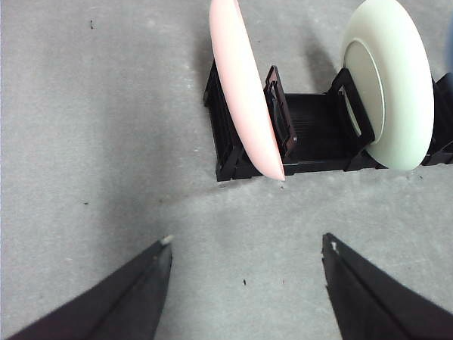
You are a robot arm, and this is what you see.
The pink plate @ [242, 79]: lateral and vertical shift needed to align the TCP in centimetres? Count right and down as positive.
(-1, -4)
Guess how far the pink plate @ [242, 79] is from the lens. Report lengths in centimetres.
27
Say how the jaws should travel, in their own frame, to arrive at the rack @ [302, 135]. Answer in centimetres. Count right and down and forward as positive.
(7, 5, 33)
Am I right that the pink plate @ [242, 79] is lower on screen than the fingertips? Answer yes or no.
No.
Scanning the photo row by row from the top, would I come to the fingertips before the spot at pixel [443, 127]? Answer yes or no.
No.
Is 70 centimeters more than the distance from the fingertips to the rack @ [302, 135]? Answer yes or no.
Yes.
